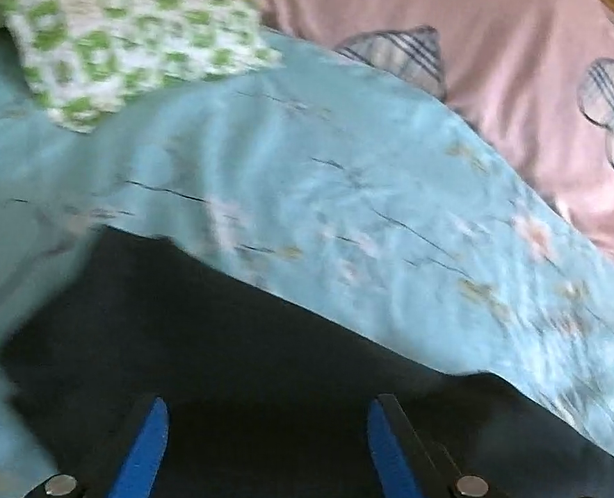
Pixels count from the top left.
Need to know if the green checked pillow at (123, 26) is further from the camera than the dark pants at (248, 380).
yes
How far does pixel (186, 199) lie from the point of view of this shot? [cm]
31.0
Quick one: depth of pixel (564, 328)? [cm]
43.6
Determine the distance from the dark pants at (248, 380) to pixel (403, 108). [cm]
49.1
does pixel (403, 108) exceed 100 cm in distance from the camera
no
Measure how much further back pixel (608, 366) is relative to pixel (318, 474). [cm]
23.8
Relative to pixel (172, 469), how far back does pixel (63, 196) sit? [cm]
10.3
